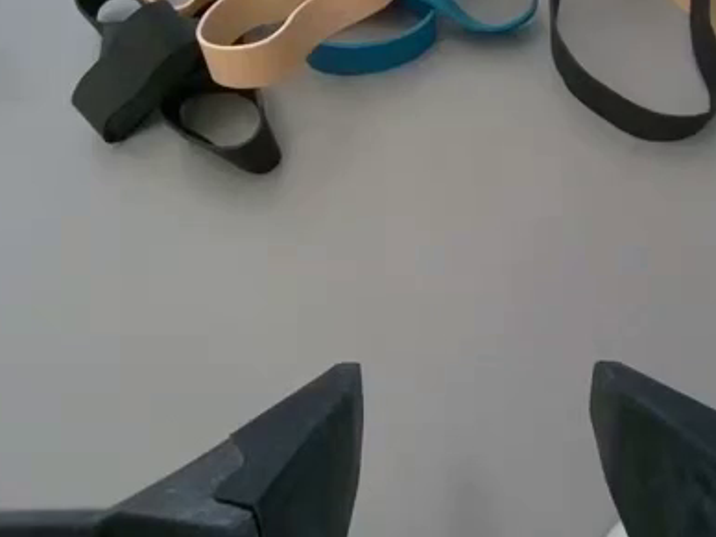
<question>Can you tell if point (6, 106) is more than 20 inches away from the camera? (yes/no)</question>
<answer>No</answer>
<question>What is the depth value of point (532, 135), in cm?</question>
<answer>Around 22.3 centimeters</answer>
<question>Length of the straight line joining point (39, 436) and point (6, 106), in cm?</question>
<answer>Around 14.1 centimeters</answer>
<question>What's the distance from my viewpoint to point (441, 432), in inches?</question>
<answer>Around 7.0 inches</answer>
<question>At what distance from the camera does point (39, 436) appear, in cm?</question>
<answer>Around 19.4 centimeters</answer>
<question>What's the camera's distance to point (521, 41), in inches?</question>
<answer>Around 9.6 inches</answer>
